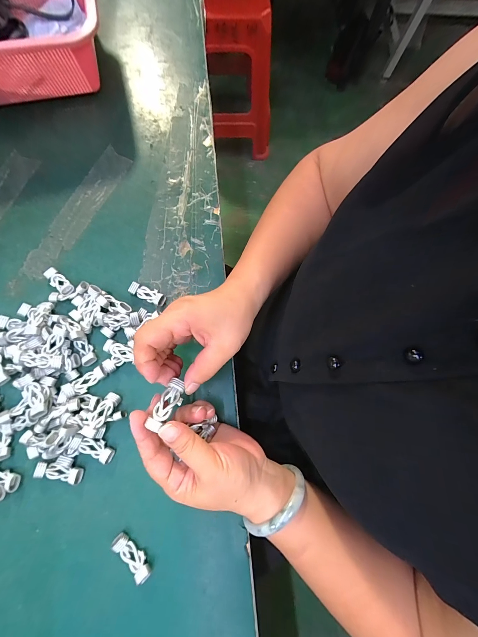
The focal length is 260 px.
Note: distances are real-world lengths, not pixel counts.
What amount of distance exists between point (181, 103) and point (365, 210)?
0.341m

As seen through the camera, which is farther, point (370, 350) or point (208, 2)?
point (208, 2)

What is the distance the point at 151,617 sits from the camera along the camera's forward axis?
0.243 m

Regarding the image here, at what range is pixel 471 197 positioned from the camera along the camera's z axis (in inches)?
5.92

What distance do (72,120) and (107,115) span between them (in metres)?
0.046

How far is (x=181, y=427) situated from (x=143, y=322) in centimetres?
13.6

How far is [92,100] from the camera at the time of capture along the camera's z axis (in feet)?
1.228

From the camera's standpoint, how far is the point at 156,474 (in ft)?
0.695

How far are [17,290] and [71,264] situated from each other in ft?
0.222

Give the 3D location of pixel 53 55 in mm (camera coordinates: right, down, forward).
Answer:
(-218, -310, 309)

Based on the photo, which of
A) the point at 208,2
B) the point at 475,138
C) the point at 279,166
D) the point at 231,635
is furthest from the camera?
the point at 279,166

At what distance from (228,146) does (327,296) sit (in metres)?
1.204

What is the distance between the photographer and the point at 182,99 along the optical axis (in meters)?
0.380

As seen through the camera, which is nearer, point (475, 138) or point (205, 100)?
point (475, 138)

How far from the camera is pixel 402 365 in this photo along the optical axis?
0.546 ft

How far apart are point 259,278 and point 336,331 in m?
0.091

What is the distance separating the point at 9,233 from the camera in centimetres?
32.7

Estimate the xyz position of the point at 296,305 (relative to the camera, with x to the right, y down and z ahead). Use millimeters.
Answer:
(56, -13, 252)

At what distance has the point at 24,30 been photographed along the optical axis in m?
0.362

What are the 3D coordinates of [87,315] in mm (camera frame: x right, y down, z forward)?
(-169, -4, 294)

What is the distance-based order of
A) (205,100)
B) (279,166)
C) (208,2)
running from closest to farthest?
(205,100) < (208,2) < (279,166)

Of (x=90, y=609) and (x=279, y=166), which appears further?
(x=279, y=166)

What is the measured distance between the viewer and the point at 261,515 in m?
0.219
